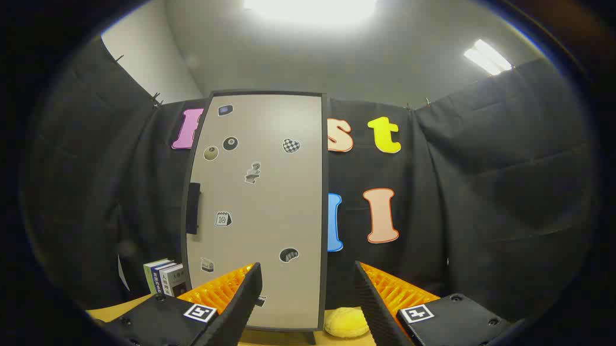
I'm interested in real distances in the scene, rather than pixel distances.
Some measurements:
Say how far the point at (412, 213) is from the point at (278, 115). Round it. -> About 0.84 metres.
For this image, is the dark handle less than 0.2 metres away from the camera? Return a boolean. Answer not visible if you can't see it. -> false
